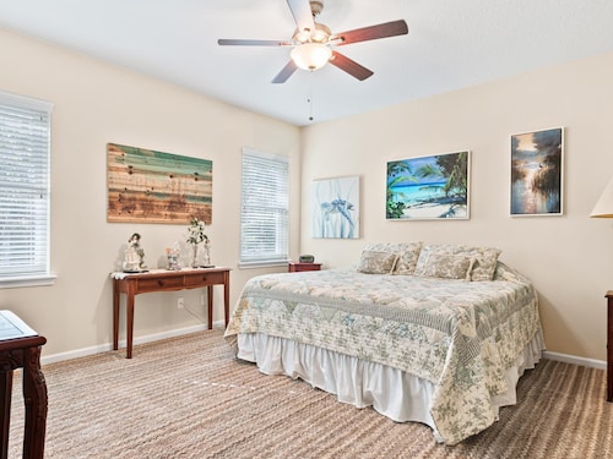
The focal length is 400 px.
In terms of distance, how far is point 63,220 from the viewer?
3.41 meters

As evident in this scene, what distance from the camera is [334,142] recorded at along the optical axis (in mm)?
5506

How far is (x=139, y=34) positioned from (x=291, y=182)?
2956 millimetres

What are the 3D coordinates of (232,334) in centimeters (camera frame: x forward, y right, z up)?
(351, -66, -94)

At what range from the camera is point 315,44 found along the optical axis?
2.73 meters

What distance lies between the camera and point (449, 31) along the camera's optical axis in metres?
3.19

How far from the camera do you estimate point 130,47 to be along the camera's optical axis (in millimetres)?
3386

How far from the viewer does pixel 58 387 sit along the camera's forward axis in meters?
2.79

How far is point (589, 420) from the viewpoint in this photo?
2561 mm

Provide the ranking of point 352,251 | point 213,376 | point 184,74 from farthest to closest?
1. point 352,251
2. point 184,74
3. point 213,376

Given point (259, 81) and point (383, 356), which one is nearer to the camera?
point (383, 356)

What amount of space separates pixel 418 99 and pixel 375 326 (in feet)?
10.00

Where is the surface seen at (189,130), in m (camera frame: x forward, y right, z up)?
(4.43, -1.31, 1.11)

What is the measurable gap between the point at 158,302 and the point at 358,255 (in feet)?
8.24

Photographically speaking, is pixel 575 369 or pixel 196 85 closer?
pixel 575 369

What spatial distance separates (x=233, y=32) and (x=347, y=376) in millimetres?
2738

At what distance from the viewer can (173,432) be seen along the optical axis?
2243 mm

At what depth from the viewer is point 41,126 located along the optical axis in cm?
327

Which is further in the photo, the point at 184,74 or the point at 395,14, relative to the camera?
the point at 184,74

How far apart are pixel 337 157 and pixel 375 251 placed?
162 centimetres

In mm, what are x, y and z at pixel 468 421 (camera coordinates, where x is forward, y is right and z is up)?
(2197, 870, -1039)

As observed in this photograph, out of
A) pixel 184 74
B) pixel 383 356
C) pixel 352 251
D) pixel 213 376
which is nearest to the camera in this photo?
pixel 383 356

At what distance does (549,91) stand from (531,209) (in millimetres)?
1098
